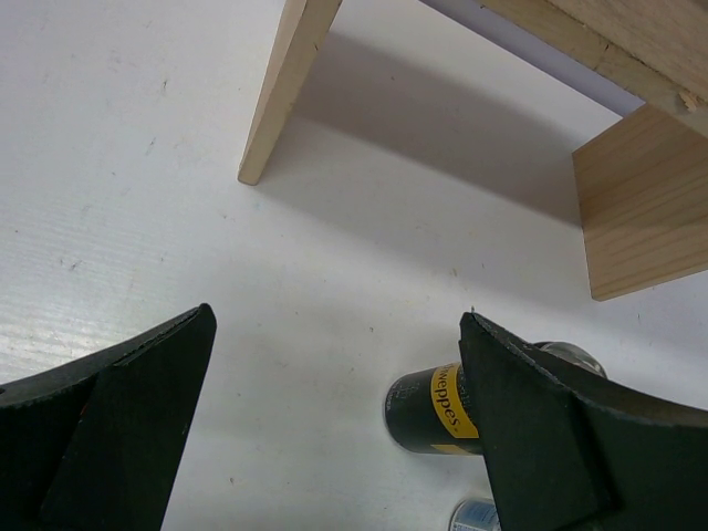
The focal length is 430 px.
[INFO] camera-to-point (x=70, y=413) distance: 0.075 m
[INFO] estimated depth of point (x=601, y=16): 0.204 m
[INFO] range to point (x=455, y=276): 0.391 m
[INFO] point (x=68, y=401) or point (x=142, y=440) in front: point (x=68, y=401)
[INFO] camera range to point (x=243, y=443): 0.271 m
